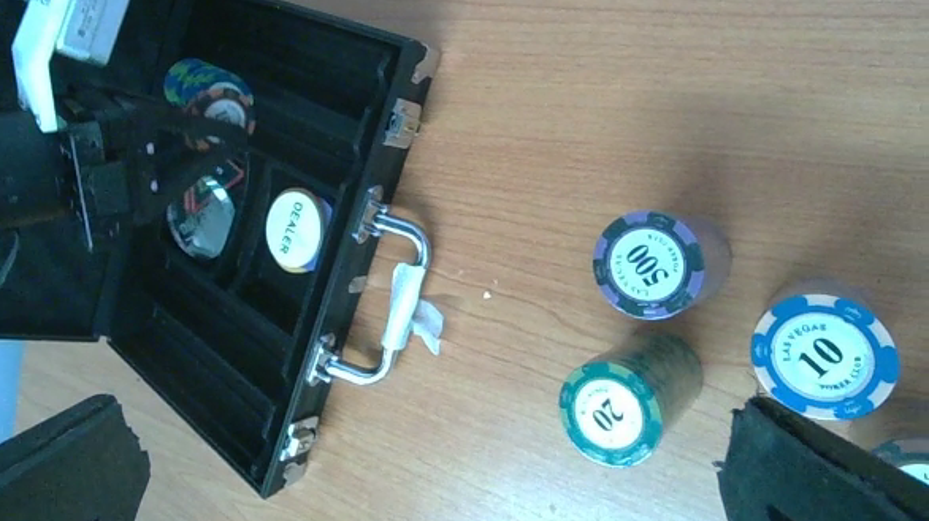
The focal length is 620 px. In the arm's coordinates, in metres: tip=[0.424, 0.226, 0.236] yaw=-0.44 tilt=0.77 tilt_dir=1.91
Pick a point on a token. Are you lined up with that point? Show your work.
Token: at (660, 263)
Spot straight below the gripper: (711, 312)
Error right in the image ~ -0.004 m
Error up in the image ~ 0.023 m
Image right, in the arm's axes = (cos(yaw), sin(yaw)) = (cos(-0.44), sin(-0.44)) = (0.905, -0.426)
Image up, in the arm's axes = (-sin(yaw), cos(yaw)) = (0.426, 0.905)
Move = error right * image right + error up * image up = -0.004 * (0.905, -0.426) + 0.023 * (0.426, 0.905) = (0.006, 0.023) m
Goal = tip + move = (0.424, 0.226) + (0.006, 0.023) = (0.430, 0.249) m
Length of the move = sqrt(0.006**2 + 0.023**2) = 0.024 m
Lined up (within 0.02 m)? 0.024 >= 0.02, so no
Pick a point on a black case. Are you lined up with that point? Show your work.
Black case: at (222, 336)
Spot straight below the gripper: (711, 312)
Error right in the image ~ -0.327 m
Error up in the image ~ -0.037 m
Image right, in the arm's axes = (cos(yaw), sin(yaw)) = (cos(-0.44), sin(-0.44)) = (0.905, -0.426)
Image up, in the arm's axes = (-sin(yaw), cos(yaw)) = (0.426, 0.905)
Move = error right * image right + error up * image up = -0.327 * (0.905, -0.426) + (-0.037) * (0.426, 0.905) = (-0.312, 0.106) m
Goal = tip + move = (0.424, 0.226) + (-0.312, 0.106) = (0.112, 0.332) m
Length of the move = sqrt((-0.312)**2 + 0.106**2) = 0.330 m
Lined up (within 0.02 m)? 0.330 >= 0.02, so no
